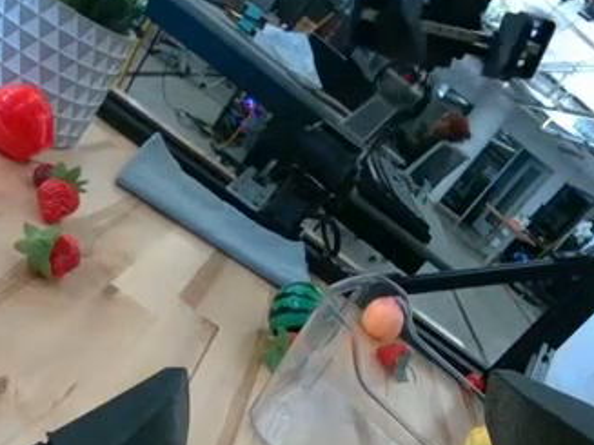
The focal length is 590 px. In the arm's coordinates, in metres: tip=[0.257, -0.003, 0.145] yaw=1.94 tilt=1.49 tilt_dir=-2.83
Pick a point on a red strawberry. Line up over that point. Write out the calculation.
Red strawberry: at (49, 247)
Going straight down, the gripper lands: below the picture
Gap right in the picture ≈ -0.085 m
Gap up in the picture ≈ 0.216 m
Picture right, in the arm's axes = (cos(yaw), sin(yaw)) = (cos(1.94), sin(1.94)) = (-0.361, 0.933)
Picture up, in the arm's axes = (-sin(yaw), cos(yaw)) = (-0.933, -0.361)
Move = gap right · picture right + gap up · picture up = -0.085 · (-0.361, 0.933) + 0.216 · (-0.933, -0.361) = (-0.171, -0.157) m
Target = tip + move = (0.257, -0.003) + (-0.171, -0.157) = (0.086, -0.160) m
Distance to move = √((-0.171)² + (-0.157)²) = 0.232 m
Lined up before moving (within 0.02 m)? 0.232 ≥ 0.02, so no
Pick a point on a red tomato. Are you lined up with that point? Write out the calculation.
Red tomato: at (13, 115)
Going straight down, the gripper lands: below the picture
Gap right in the picture ≈ -0.163 m
Gap up in the picture ≈ 0.325 m
Picture right, in the arm's axes = (cos(yaw), sin(yaw)) = (cos(1.94), sin(1.94)) = (-0.361, 0.933)
Picture up, in the arm's axes = (-sin(yaw), cos(yaw)) = (-0.933, -0.361)
Move = gap right · picture right + gap up · picture up = -0.163 · (-0.361, 0.933) + 0.325 · (-0.933, -0.361) = (-0.244, -0.269) m
Target = tip + move = (0.257, -0.003) + (-0.244, -0.269) = (0.013, -0.272) m
Distance to move = √((-0.244)² + (-0.269)²) = 0.363 m
Lined up (within 0.02 m)? 0.363 ≥ 0.02, so no
